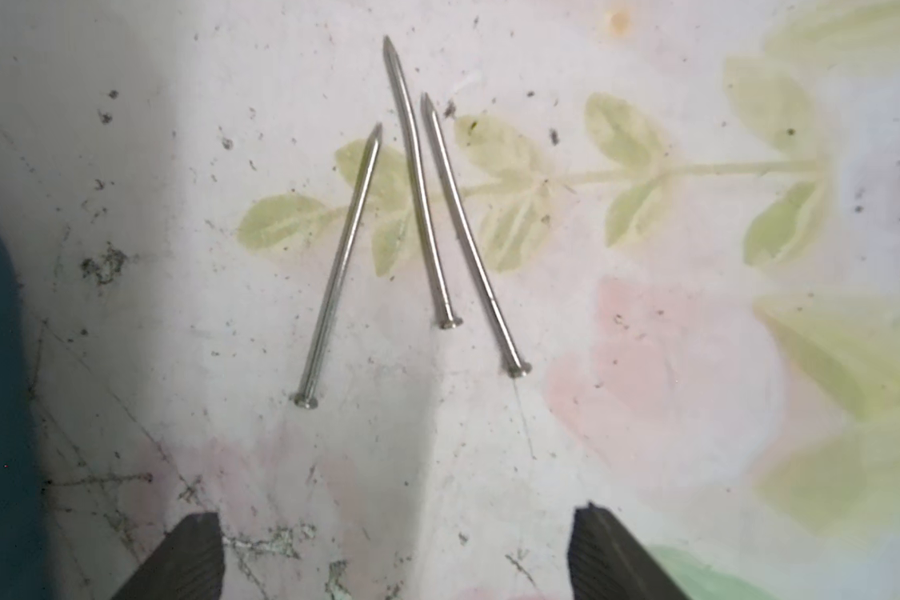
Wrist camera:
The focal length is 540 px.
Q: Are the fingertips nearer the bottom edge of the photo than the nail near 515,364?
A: yes
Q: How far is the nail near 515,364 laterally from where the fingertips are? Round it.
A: 3cm to the right
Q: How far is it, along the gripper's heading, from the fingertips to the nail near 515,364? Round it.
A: 5cm
